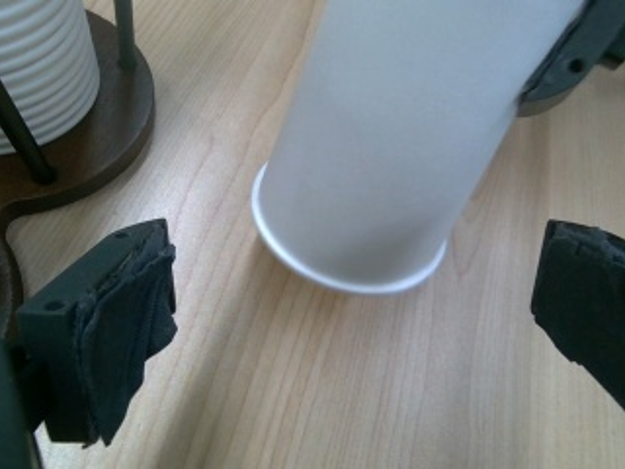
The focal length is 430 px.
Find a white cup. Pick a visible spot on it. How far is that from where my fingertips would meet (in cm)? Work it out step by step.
Where the fingertips would meet: at (348, 242), depth ≈ 11.2 cm
White cup: at (420, 65), depth ≈ 9.5 cm
Forward = object depth − fingertip depth = 9.5 − 11.2 = -1.7 cm
Right of the fingertips ≈ 1.5 cm
Down from the fingertips ≈ -4.0 cm
Distance = √(forward² + right² + down²) = √((-1.7)² + 1.5² + (-4.0)²) = 4.6 cm
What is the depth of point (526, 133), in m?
0.250
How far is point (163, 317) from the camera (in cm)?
9.0
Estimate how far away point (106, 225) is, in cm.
16.4
